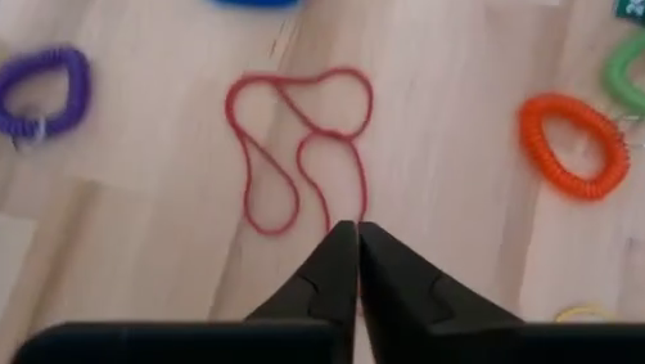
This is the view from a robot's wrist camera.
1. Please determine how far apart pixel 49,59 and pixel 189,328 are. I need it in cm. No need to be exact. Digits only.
22
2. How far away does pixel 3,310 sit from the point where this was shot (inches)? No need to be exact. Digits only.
8
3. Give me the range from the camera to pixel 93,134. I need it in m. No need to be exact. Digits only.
0.21
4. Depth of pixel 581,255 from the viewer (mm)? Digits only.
202
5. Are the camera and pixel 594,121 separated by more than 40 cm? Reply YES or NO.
NO.
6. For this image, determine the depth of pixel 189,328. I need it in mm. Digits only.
37
